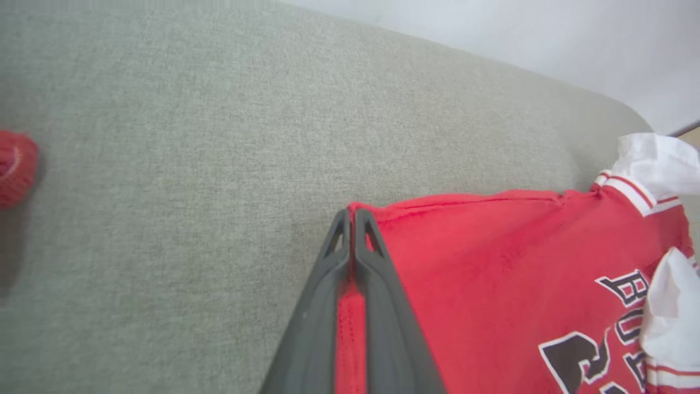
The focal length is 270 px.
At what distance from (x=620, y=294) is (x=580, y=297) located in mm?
49

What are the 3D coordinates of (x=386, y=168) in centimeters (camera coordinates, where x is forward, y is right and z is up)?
(17.2, 2.4, 2.6)

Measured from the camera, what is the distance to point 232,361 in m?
0.108

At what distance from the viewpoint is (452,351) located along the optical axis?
0.135m

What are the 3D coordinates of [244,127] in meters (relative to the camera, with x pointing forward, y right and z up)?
(0.150, -0.060, 0.047)

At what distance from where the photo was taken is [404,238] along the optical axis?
148mm

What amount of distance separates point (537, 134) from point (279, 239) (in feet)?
0.886

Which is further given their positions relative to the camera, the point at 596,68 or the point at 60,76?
the point at 596,68

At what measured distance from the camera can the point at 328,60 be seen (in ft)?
0.652

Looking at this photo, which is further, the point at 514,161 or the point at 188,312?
the point at 514,161

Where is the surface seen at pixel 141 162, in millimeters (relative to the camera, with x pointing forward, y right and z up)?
(125, -101, 23)

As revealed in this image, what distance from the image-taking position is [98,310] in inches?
3.93

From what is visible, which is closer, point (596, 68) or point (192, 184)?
point (192, 184)

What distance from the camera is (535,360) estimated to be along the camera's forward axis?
0.149 meters

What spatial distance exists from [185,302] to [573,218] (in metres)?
0.270

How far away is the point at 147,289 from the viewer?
107mm

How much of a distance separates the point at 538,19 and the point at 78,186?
0.626 meters

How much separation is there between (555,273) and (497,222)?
0.057m

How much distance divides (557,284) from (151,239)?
241 mm

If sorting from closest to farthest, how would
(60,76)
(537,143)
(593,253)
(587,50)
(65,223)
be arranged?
(65,223), (60,76), (593,253), (537,143), (587,50)

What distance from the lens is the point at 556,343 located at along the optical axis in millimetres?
160

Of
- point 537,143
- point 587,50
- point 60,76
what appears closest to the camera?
point 60,76

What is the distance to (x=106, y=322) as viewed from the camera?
9.9 centimetres
